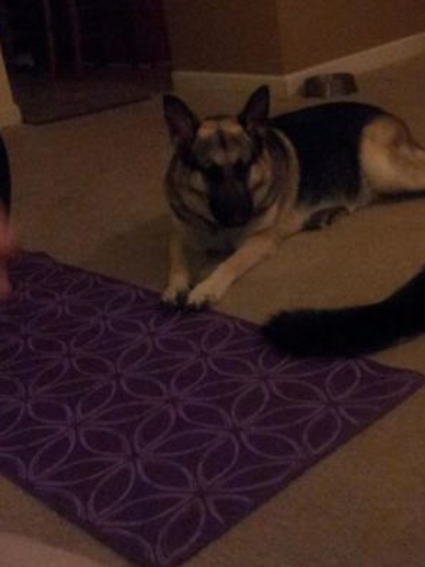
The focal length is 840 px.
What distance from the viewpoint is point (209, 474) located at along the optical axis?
1280 millimetres

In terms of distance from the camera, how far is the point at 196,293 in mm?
1881

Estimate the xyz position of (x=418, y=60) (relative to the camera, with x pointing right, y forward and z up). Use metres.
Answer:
(1.09, 4.34, 1.18)

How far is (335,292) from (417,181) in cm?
62

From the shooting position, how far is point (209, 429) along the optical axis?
140cm

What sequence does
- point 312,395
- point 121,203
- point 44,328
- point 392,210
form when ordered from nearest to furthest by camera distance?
point 312,395 → point 44,328 → point 392,210 → point 121,203

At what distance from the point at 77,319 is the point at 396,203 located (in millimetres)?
990

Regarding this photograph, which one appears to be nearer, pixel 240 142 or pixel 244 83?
pixel 240 142

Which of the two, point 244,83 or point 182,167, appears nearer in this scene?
point 182,167

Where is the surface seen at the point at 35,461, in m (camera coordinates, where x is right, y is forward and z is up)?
(-0.29, 1.40, -0.29)

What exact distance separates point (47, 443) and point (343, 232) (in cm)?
108

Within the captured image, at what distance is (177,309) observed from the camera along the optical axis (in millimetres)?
1891

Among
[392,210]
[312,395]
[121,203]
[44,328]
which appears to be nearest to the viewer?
[312,395]

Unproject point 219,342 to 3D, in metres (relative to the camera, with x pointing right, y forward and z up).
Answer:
(0.02, 1.70, -0.12)

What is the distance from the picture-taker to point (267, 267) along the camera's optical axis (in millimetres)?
2074

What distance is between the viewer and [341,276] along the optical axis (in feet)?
6.31

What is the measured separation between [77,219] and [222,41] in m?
1.85

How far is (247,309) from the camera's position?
6.06ft

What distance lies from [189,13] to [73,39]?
149 cm

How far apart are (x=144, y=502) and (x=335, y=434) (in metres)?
0.32

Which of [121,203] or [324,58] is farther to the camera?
[324,58]

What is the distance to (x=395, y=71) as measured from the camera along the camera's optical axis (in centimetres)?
416

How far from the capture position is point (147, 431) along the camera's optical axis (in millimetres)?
1429
